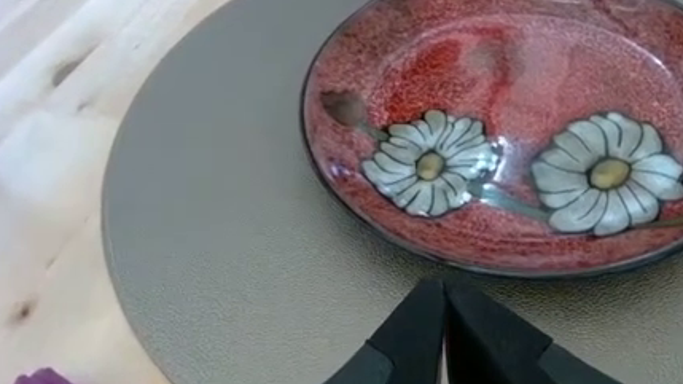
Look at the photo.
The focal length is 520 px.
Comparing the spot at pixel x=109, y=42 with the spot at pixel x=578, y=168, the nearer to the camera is the spot at pixel x=578, y=168.
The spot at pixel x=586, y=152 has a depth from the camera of 235 millimetres.
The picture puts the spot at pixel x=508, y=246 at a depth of 206 millimetres.
